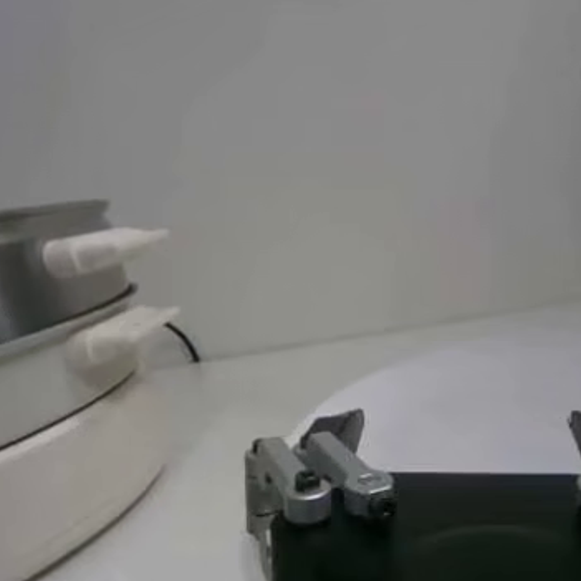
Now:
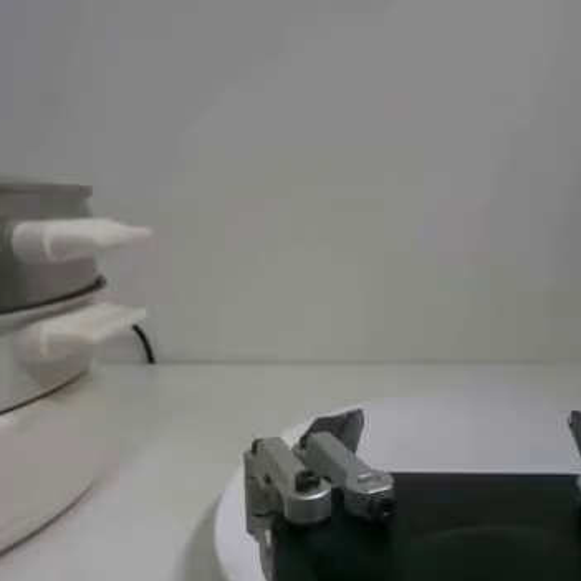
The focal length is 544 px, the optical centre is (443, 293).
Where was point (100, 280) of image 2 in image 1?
[131, 285]
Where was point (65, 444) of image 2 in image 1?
[129, 438]
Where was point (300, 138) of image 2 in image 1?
[294, 119]
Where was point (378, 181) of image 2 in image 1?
[377, 148]
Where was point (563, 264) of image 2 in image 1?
[573, 199]
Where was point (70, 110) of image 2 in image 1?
[72, 132]
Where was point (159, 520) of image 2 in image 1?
[226, 495]
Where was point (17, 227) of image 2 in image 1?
[46, 246]
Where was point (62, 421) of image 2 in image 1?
[122, 418]
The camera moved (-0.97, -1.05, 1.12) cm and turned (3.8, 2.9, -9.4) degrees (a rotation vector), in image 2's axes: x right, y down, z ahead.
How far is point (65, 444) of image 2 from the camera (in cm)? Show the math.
Match in image 1: (129, 438)
Lens distortion: small
Corrected for the turn = (129, 438) rotated by (-3.8, -2.9, 9.4) degrees = (62, 424)
Shift in y = 424 - 444 = -20 px
Pixels from centre = 424 - 293 = 131 px
Depth = (focal length · move down - pixels from centre · move ahead) / shift = (544 · (-1.05) - 131 · 1.12) / (-20) = (-571.2 - 146.72) / (-20) = -717.92 / (-20) = 35.9 cm
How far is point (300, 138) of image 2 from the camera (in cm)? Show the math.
Match in image 1: (294, 119)
Lens distortion: small
Corrected for the turn = (294, 119) rotated by (-3.8, -2.9, 9.4) degrees = (295, 132)
Shift in y = 132 - 138 = -6 px, too small to triangulate
Estimated depth ≈ 64.4 cm
